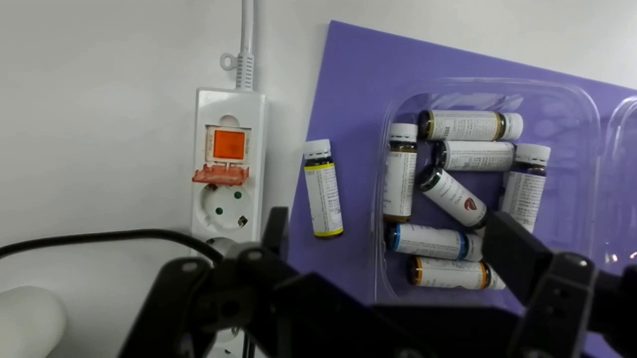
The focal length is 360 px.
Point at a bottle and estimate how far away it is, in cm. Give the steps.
Location: (443, 125)
Opposite edges: (418, 125), (522, 125)
Size in pixels = 522 − 418 = 104 px
Actual size ≈ 8.3 cm
Depth = focal length × actual size / size in pixels = 360 × 8.3 / 104 = 28.7 cm
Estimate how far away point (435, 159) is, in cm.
29.2
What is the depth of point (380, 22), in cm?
29.5
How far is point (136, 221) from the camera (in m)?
0.300
